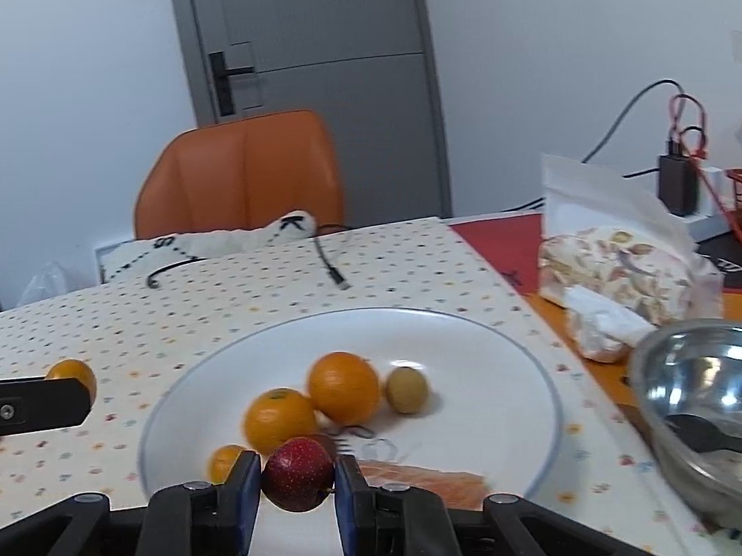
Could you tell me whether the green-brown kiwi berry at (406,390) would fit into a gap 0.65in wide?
nope

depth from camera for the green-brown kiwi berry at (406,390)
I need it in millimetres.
Approximately 270mm.

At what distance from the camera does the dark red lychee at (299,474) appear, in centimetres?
It's roughly 12.5cm from the lens.

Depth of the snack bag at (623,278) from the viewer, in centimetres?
I'd estimate 29.8cm.

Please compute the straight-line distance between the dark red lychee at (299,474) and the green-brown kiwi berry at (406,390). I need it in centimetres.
I get 15.6cm.

